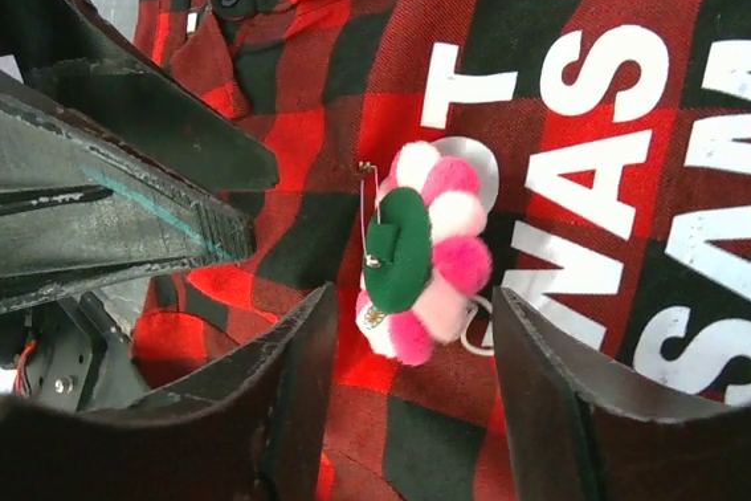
Which side of the image centre has room free of the garment near (643, 64), right or left?
left
After a pan to centre the garment near (643, 64) that stops halfway, on which side of centre does the garment near (643, 64) remain, right or left?
right
